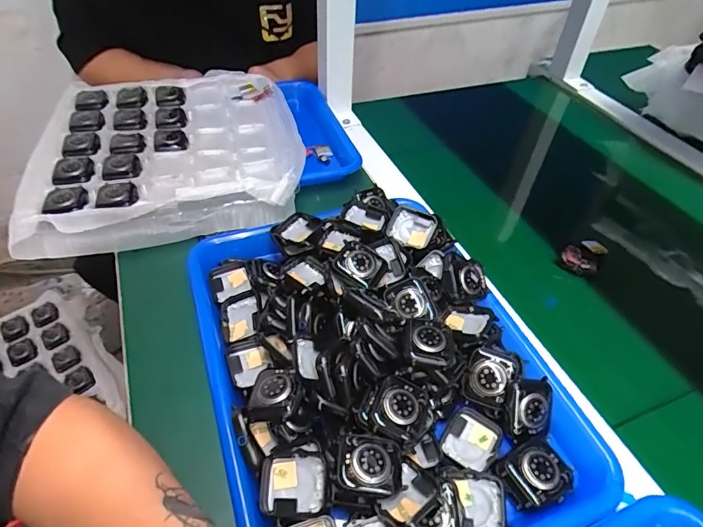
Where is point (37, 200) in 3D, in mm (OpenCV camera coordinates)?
(-304, -61, 434)

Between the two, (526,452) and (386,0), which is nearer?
(526,452)

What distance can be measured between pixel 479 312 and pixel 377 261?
0.307ft

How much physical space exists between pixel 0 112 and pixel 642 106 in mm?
1384

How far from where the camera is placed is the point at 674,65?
625 millimetres

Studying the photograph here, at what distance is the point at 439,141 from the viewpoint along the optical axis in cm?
85.4

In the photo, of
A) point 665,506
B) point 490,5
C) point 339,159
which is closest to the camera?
point 665,506

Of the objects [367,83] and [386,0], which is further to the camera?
[367,83]

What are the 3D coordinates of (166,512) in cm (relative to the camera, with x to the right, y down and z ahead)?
(-9.7, 13.0, 23.4)

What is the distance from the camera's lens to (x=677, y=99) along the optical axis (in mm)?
621

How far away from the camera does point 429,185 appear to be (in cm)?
91.7

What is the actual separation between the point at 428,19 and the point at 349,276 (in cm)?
106.1

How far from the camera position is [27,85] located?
3.443 ft

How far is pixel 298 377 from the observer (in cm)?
31.2

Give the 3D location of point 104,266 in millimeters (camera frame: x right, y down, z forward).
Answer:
(-466, 5, 846)

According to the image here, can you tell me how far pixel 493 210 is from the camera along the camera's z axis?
0.93 m

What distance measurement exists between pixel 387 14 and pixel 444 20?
20.8 centimetres

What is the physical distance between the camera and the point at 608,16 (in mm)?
1431

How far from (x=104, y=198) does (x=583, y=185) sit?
2.518ft

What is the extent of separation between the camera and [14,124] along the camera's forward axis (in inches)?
44.35

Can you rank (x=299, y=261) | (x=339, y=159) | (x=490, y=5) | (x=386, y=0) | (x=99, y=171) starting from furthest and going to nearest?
(x=490, y=5)
(x=386, y=0)
(x=339, y=159)
(x=99, y=171)
(x=299, y=261)

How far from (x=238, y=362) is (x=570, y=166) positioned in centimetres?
73.4

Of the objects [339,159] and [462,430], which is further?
[339,159]
